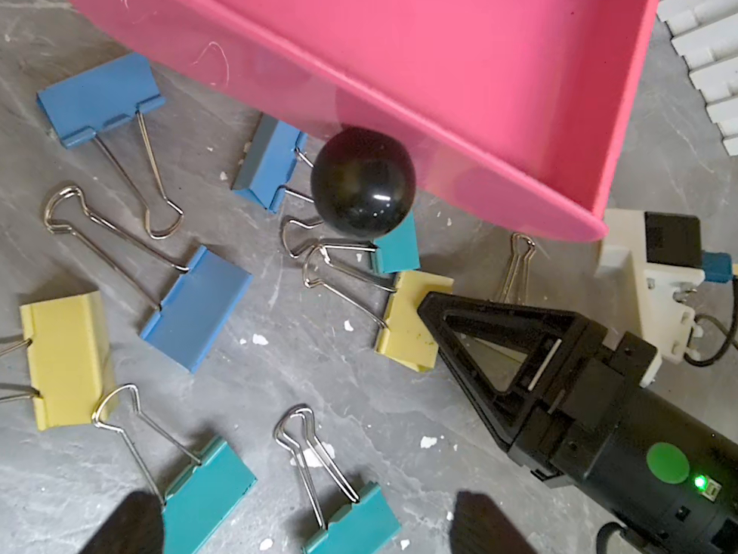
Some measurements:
[request] Scanning the photo from top to bottom, which of the black knob or the teal clip at 217,480 would you reach last?
[reply] The teal clip
[request] Should I advise someone starting from the black knob to search to the right in the image for the teal clip at 217,480?
[reply] No
[request] Imagine a barrier running down the left edge of the frame. Which would be nearer to it sideways, the pale yellow binder clip at 66,332 or the teal clip at 217,480?
[reply] The pale yellow binder clip
[request] Trading the positions of the pale yellow binder clip at 66,332 and the black knob, which of them, the pale yellow binder clip at 66,332 or the black knob, moves to the left?
[reply] The black knob
[request] Sorting by position in the frame with the lowest in the image listed first, which of the pale yellow binder clip at 66,332 or the black knob comes first?
[reply] The pale yellow binder clip
